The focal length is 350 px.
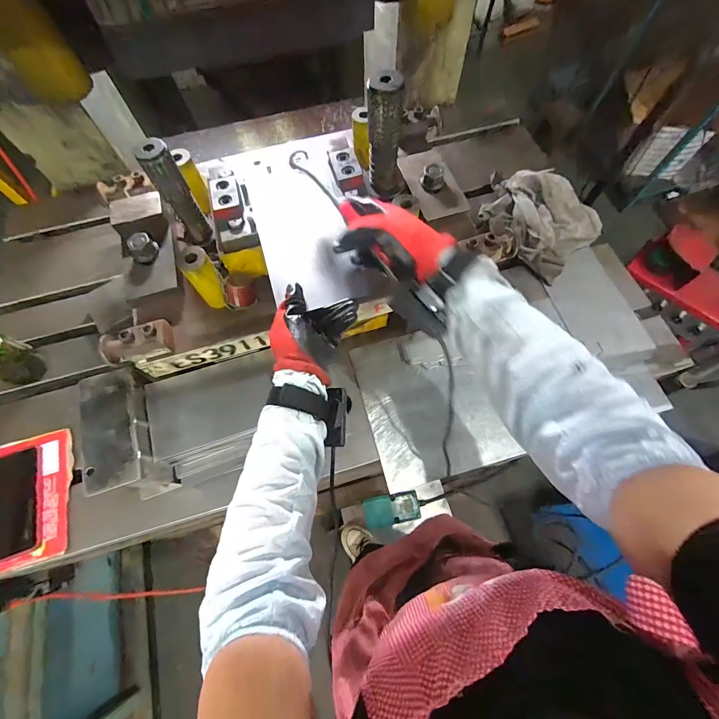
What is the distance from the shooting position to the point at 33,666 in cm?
82.8

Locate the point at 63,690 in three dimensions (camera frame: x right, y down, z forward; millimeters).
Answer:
(-800, 896, 945)

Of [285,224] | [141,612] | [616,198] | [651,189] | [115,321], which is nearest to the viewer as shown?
[285,224]

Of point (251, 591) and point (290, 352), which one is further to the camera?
point (290, 352)

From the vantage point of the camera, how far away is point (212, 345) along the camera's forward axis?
52.9cm

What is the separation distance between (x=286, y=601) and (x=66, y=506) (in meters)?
0.512

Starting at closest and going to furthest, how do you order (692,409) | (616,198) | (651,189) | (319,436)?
(319,436)
(692,409)
(651,189)
(616,198)

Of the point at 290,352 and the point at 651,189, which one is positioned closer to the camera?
the point at 290,352

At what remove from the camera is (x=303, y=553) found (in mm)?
318

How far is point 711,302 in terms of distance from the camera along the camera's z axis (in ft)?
3.131

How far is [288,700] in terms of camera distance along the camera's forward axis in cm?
21.8

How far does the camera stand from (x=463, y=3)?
2.393 ft

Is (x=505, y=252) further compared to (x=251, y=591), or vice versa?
(x=505, y=252)

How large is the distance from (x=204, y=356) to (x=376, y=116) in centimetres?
41.5

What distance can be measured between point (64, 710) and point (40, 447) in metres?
0.900

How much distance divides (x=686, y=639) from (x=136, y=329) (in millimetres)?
593

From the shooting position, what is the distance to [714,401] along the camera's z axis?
126.1cm

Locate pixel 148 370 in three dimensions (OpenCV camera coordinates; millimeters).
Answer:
(-320, 17, 529)

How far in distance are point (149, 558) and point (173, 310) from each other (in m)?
1.333

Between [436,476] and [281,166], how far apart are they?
0.543 metres

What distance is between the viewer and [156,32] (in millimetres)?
278

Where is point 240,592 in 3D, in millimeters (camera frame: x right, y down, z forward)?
(-94, 184, 276)

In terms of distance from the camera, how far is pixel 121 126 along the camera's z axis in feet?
2.936
